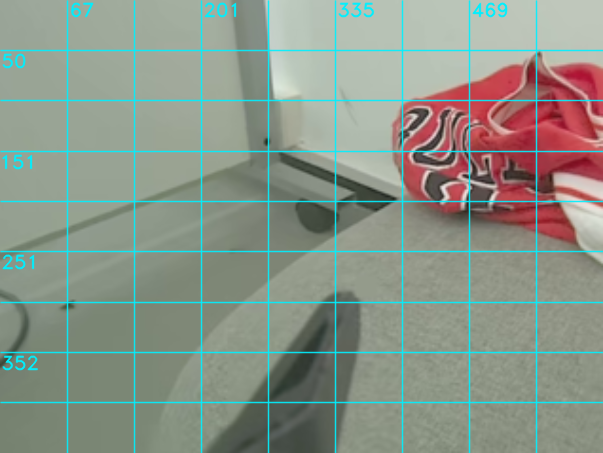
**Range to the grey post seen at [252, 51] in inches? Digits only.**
39.0

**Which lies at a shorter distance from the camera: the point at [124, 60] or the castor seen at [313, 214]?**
point at [124, 60]

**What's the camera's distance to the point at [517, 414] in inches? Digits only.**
9.6

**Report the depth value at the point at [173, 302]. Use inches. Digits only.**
35.8

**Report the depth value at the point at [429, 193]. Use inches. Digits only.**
14.5

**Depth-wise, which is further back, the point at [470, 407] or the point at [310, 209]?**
point at [310, 209]

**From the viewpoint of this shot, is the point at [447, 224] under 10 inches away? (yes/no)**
No.

